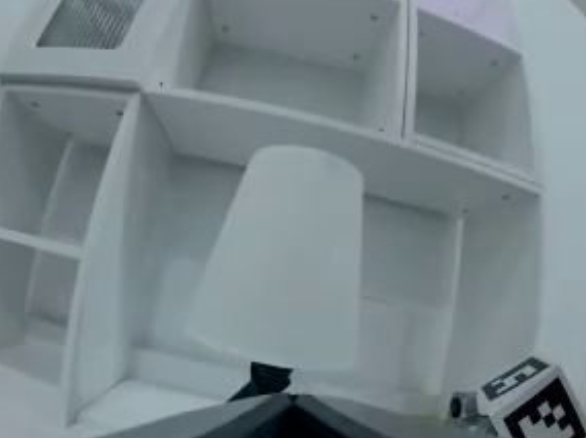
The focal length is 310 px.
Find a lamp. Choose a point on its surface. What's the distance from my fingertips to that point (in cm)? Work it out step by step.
Where the fingertips would meet: pixel (311, 385), depth ≈ 11.0 cm
Lamp: pixel (276, 299), depth ≈ 21.2 cm
Forward = object depth − fingertip depth = 21.2 − 11.0 = 10.2 cm
Right of the fingertips ≈ -1.7 cm
Down from the fingertips ≈ -1.4 cm
Distance = √(forward² + right² + down²) = √(10.2² + (-1.7)² + (-1.4)²) = 10.4 cm
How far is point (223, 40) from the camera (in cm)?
67.0
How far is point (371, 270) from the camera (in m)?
0.657
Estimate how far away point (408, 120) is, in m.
0.442
